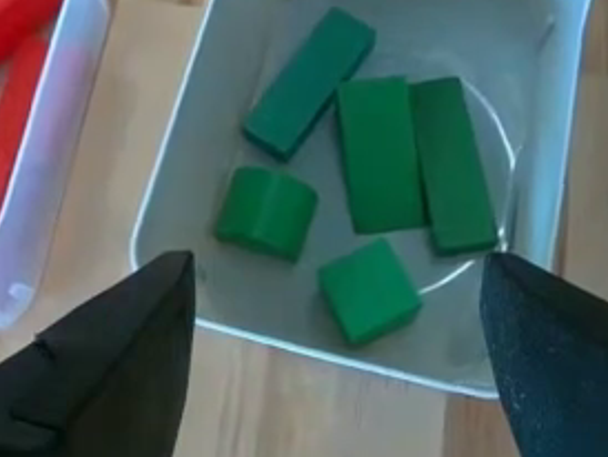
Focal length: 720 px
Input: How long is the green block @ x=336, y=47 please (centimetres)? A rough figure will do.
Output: 8 cm
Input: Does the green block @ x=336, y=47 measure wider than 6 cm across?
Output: no
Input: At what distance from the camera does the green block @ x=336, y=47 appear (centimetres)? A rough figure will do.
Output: 33 cm
